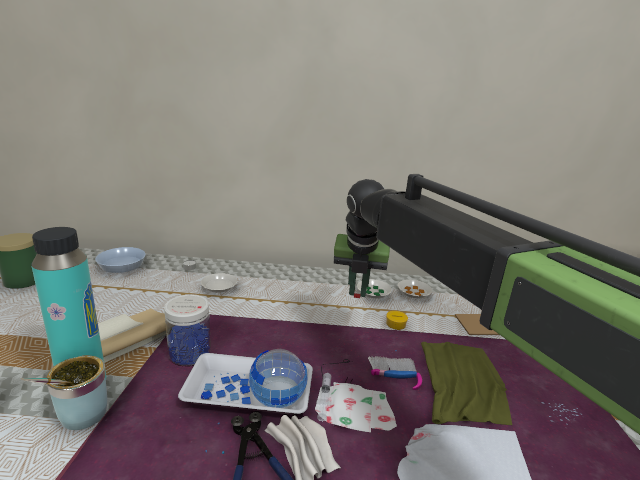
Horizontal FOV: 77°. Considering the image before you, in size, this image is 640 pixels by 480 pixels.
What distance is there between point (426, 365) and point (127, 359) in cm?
63.0

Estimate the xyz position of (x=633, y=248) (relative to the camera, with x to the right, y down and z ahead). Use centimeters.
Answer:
(101.1, 2.7, 130.2)

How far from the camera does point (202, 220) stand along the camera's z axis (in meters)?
1.34

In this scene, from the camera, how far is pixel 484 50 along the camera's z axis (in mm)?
1114

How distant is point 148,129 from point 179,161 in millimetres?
129

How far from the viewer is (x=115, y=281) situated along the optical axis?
1.13 metres

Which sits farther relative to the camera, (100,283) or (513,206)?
(513,206)

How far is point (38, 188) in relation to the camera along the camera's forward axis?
1327mm

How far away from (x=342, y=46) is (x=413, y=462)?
102.1cm

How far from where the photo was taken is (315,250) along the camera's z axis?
1.36 m

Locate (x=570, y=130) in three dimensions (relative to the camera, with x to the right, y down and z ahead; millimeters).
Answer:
(732, -320, 1179)

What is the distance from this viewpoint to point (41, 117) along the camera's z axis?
4.071ft

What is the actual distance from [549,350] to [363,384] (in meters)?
0.48

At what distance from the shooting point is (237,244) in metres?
1.37

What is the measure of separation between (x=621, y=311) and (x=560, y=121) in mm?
1043

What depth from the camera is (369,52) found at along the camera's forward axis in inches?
44.47

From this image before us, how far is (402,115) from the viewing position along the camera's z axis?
1187 mm

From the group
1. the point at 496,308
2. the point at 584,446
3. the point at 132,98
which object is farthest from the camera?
the point at 132,98

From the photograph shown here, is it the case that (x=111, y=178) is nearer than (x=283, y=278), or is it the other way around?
(x=283, y=278)

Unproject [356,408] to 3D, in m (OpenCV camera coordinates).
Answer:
(0.067, 0.311, 0.745)

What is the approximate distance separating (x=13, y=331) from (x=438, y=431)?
3.004 feet

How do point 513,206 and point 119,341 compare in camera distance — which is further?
point 513,206

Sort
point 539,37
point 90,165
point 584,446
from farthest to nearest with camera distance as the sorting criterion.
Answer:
point 90,165 → point 539,37 → point 584,446
